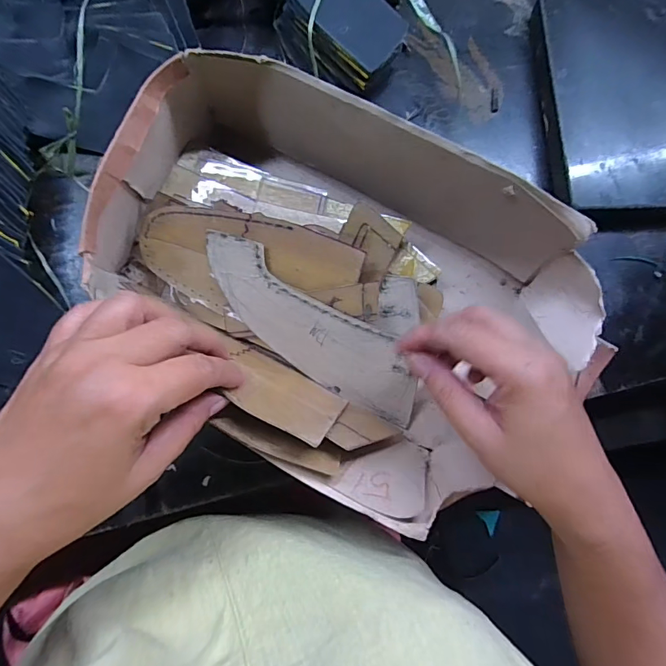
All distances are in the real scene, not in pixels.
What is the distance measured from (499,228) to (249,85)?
19.9 cm

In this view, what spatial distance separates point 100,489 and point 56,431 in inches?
1.26

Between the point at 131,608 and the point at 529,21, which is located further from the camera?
the point at 529,21

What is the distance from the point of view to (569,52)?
37.6 centimetres

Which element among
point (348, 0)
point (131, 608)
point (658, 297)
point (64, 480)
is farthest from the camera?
point (658, 297)

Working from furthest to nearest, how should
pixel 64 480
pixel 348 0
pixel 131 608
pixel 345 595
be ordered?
pixel 348 0 → pixel 131 608 → pixel 345 595 → pixel 64 480

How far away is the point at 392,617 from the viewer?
0.20 meters

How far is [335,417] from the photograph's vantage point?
0.945 ft

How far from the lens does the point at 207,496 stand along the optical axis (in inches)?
12.65

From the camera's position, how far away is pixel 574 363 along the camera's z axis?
11.89 inches

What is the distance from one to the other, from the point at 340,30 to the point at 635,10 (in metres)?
0.28

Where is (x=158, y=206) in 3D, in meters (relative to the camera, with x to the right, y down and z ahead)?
(-0.121, -0.088, 0.305)

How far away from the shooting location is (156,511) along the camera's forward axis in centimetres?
31.8

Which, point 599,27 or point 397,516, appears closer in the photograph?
point 397,516

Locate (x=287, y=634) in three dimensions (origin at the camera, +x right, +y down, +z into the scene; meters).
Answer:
(-0.023, 0.149, 0.217)

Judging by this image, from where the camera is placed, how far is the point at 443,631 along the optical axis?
0.20 meters

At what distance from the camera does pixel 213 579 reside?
0.27 meters

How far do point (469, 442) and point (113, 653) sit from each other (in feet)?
0.66

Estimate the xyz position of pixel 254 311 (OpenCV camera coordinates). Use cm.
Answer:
(-5.7, -1.5, 31.7)

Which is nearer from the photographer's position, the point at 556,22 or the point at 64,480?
the point at 64,480

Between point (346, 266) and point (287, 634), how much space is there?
0.21 meters

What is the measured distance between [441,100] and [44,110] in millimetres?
325

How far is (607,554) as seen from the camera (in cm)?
22.9
